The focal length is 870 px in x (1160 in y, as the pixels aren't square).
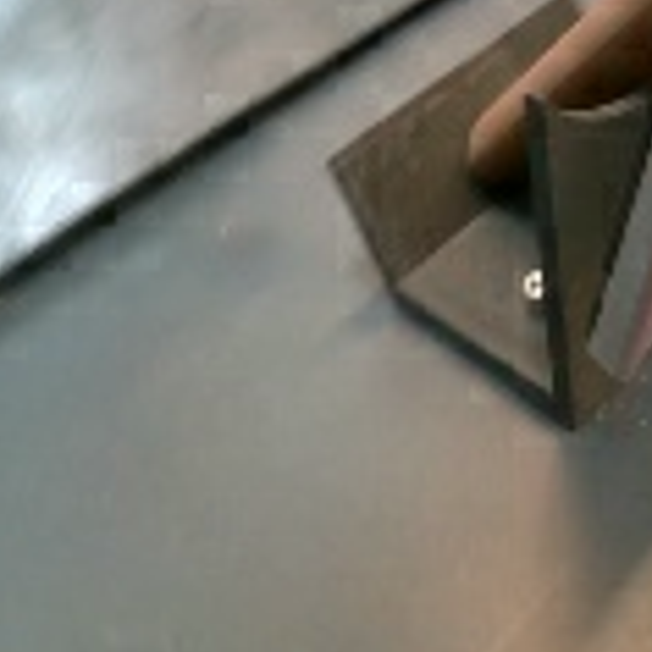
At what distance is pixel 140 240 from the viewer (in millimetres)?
374

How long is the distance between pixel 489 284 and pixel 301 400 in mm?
66

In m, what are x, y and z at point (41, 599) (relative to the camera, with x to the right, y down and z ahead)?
(-0.080, 0.058, 0.249)

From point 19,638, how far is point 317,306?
125mm

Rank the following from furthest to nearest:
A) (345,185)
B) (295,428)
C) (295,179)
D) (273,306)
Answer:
1. (295,179)
2. (273,306)
3. (345,185)
4. (295,428)

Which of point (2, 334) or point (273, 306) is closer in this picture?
point (273, 306)

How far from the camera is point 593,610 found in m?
0.198

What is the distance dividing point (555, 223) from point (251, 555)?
0.343ft

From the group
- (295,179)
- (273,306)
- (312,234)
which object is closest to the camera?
(273,306)

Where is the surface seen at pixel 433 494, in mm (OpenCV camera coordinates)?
(29, 34, 235)

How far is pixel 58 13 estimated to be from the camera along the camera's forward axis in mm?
401

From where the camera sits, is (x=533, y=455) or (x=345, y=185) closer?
(x=533, y=455)

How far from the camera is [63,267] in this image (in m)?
0.375

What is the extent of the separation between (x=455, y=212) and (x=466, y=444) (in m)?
0.080

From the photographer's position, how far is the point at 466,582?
0.698 feet

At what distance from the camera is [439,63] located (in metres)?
0.413

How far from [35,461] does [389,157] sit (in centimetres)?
14.1

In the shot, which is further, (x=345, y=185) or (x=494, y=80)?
(x=494, y=80)

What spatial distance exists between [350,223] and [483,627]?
0.160 m

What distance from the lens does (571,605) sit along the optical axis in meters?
0.201

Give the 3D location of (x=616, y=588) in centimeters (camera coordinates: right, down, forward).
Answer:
(6.8, 4.6, 20.0)

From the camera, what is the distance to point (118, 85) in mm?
399

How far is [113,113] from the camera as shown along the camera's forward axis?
395mm
